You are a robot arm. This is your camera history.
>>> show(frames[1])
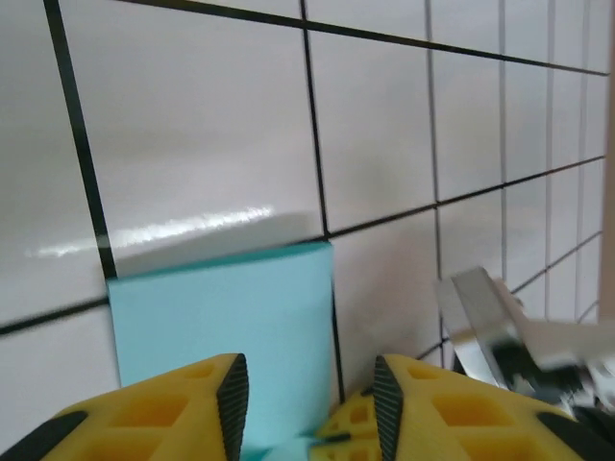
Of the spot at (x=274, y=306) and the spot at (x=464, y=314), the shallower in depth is the spot at (x=464, y=314).
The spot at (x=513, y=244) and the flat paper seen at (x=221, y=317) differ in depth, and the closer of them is the flat paper seen at (x=221, y=317).
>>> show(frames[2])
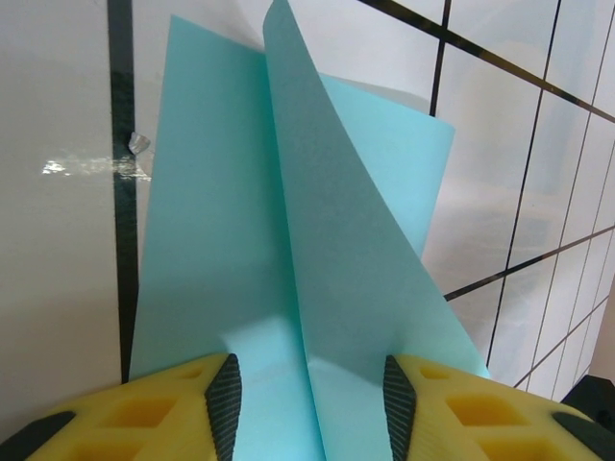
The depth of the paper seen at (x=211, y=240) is 8.3cm.
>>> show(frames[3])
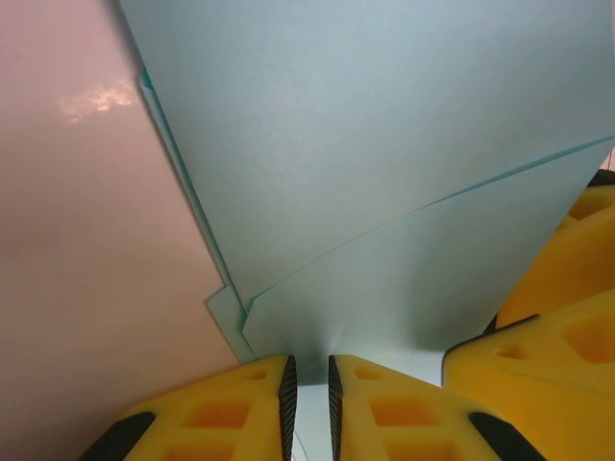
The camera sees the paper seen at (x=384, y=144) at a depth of 7.9cm.
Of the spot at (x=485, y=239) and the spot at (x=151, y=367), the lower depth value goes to the spot at (x=151, y=367).
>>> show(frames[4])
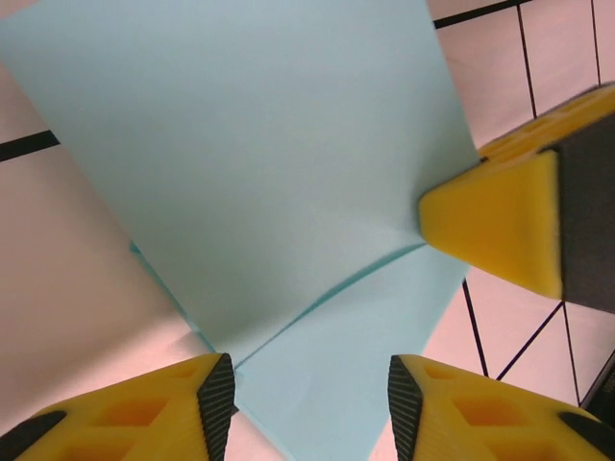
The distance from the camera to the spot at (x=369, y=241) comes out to 11.5cm.
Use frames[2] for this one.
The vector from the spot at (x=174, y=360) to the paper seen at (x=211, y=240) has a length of 2.8cm.
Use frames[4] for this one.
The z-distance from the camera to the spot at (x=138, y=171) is 9.5cm.
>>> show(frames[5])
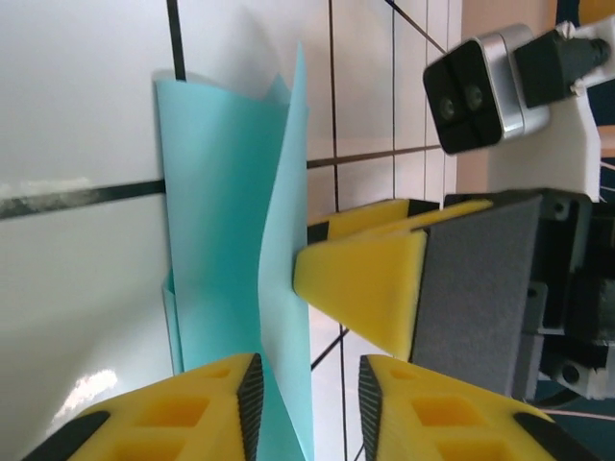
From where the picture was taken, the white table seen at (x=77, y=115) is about 8.4cm away.
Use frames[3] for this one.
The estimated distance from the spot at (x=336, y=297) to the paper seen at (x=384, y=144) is 3.8cm.
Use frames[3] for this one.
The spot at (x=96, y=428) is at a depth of 6.7cm.
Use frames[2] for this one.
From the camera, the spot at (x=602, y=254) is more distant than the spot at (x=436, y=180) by 25.6cm.
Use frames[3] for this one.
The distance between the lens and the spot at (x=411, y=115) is 7.8cm.
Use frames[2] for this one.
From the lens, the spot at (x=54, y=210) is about 6.2cm away.
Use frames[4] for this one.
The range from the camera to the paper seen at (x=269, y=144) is 9.7cm.
